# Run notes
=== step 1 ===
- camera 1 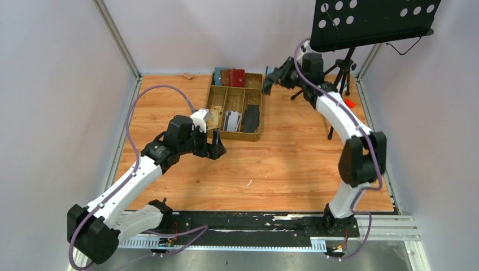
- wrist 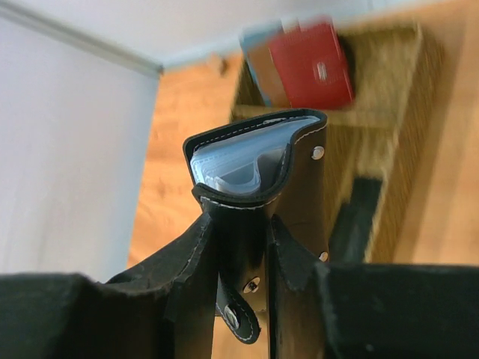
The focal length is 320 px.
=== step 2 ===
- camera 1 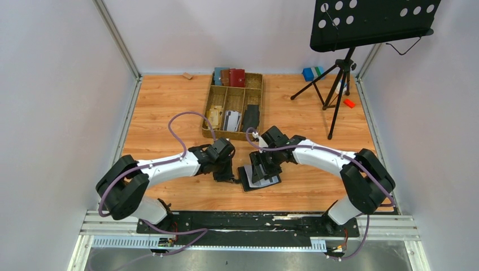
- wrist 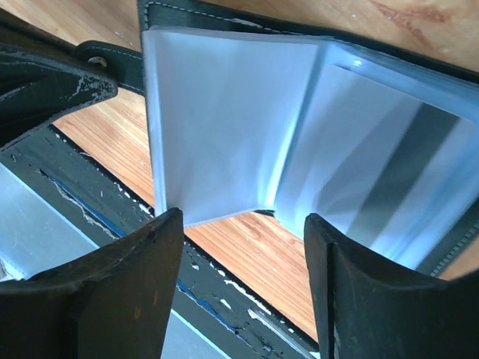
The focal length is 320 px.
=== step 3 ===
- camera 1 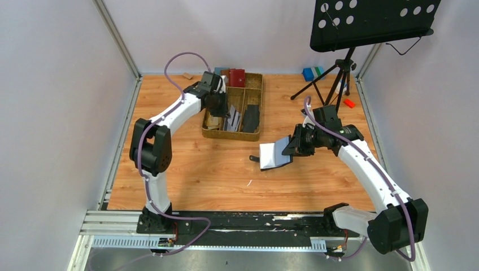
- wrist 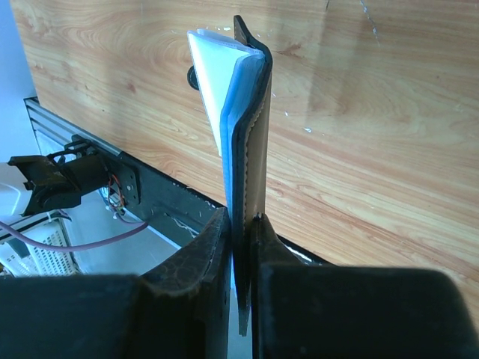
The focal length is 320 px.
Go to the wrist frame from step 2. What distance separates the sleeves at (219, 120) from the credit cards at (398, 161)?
7.3 cm.
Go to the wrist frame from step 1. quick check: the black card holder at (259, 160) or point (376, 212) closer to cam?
The black card holder at (259, 160).
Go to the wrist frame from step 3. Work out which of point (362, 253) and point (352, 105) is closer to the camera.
Point (352, 105).
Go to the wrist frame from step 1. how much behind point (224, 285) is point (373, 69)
23.1 cm.
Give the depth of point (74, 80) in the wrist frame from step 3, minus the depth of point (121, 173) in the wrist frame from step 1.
-25.5 cm.
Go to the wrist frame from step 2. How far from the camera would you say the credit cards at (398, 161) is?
12.3 cm.
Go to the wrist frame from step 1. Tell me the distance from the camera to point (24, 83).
65.8 cm.
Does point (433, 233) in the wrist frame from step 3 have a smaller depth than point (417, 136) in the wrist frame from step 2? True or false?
False.
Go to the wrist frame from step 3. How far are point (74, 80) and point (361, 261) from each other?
52.5 cm.
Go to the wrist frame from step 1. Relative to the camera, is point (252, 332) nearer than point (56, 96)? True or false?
True.
